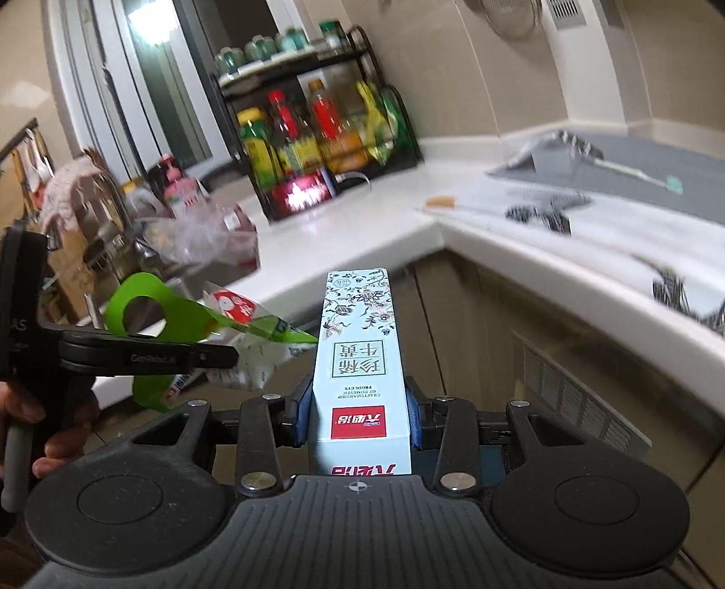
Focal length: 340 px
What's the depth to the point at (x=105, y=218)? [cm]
63.2
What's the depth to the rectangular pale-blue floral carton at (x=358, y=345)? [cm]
14.8
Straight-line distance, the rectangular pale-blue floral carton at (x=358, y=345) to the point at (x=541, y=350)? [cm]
28.9
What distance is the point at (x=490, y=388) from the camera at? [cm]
54.0
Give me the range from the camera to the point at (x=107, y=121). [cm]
75.0
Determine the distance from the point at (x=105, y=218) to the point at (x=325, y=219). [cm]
55.7
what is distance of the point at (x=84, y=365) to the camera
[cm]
12.9
